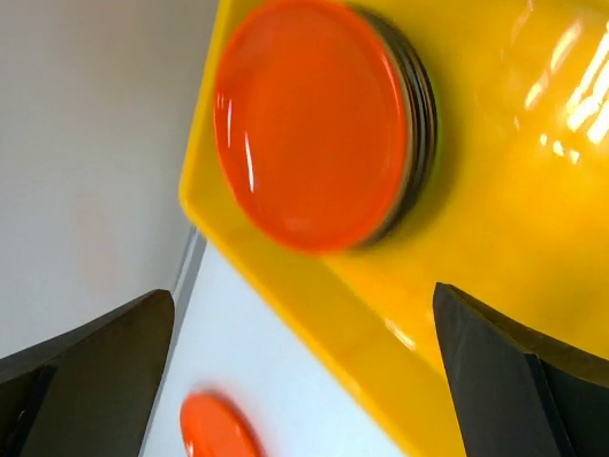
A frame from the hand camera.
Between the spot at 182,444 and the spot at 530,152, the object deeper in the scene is the spot at 182,444.
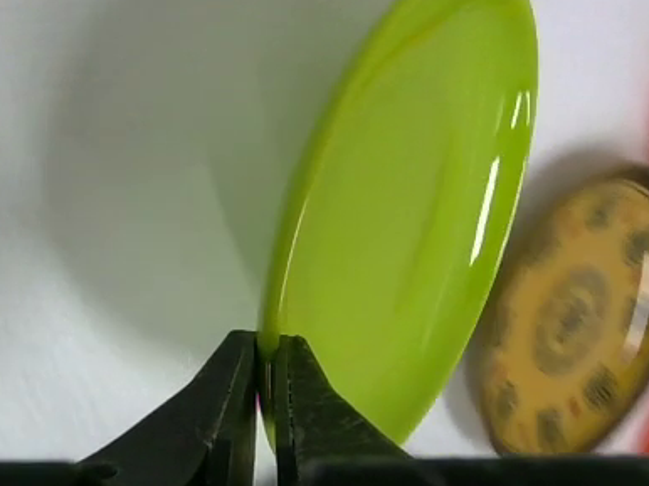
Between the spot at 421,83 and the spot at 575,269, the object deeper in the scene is the spot at 575,269.
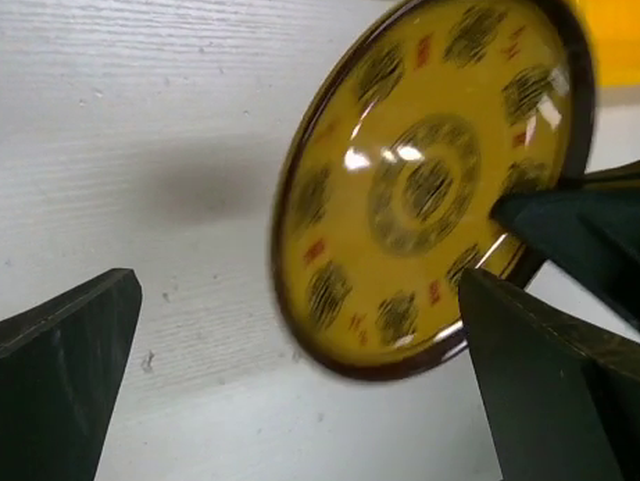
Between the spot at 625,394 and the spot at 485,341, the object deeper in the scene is the spot at 485,341.
